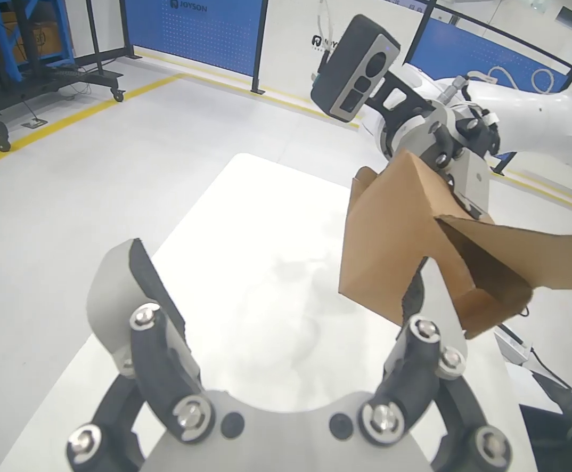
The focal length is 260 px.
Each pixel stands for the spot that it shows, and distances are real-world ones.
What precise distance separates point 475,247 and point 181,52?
3636 millimetres

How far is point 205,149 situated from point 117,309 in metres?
1.91

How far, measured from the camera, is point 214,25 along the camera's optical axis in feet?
8.51

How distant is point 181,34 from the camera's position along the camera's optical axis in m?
2.72

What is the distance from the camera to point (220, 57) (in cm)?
279.5

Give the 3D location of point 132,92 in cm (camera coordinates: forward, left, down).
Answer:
(225.6, 136.3, -127.9)

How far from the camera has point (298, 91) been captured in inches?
112.12

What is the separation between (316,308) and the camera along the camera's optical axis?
0.38m

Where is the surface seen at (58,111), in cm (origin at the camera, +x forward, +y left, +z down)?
(178.6, 164.7, -90.9)

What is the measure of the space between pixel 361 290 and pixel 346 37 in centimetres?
18.1

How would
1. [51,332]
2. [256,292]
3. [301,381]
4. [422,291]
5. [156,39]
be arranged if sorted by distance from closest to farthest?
[422,291] → [301,381] → [256,292] → [51,332] → [156,39]

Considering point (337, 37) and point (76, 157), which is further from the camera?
point (337, 37)

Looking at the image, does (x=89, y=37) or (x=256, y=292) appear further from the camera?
(x=89, y=37)

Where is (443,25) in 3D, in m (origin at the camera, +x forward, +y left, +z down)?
(2.161, -1.390, -1.862)

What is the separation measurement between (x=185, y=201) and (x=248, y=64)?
2.18 meters

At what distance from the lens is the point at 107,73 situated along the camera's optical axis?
7.131ft

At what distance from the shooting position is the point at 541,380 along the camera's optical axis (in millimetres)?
668

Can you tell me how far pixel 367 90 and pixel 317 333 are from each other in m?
0.30

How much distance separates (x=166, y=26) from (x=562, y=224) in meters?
4.51

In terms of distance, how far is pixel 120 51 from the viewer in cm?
282.7

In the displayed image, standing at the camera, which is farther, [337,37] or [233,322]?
[337,37]

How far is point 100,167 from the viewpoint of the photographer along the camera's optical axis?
4.708 ft

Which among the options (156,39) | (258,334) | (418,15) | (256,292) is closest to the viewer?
(258,334)
